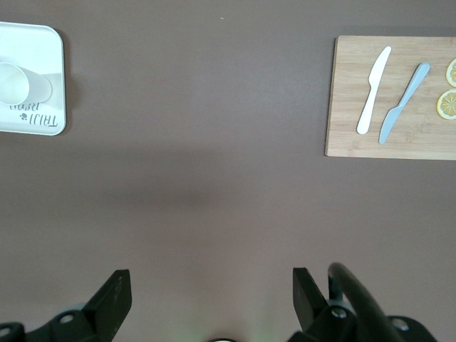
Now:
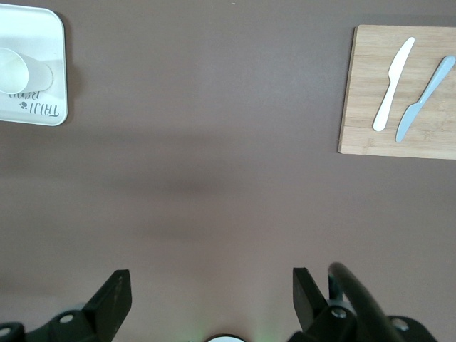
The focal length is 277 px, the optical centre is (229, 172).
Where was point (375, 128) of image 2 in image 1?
[358, 131]
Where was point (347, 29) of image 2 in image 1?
[328, 40]
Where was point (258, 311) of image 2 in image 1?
[254, 313]
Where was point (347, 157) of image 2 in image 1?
[334, 159]
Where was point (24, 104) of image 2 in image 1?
[24, 115]
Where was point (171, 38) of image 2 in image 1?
[164, 51]
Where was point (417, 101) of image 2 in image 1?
[397, 105]
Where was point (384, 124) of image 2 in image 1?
[367, 127]
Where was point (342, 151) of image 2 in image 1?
[329, 154]
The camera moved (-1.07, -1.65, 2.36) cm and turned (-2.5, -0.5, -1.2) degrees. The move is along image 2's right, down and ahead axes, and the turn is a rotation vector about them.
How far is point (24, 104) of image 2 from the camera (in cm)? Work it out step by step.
Same point in image 1: (24, 115)
Lens distortion: small
Corrected for the turn = (24, 115) rotated by (2.5, 0.5, 1.2) degrees = (27, 98)
Disparity in y = 98 − 104 = -6 px, too small to triangulate
Depth ≈ 56.8 cm
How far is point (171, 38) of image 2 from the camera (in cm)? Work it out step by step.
Same point in image 1: (164, 51)
Lens distortion: small
Corrected for the turn = (164, 51) rotated by (2.5, 0.5, 1.2) degrees = (168, 35)
Disparity in x = 168 − 171 = -3 px, too small to triangulate
Depth ≈ 52.8 cm
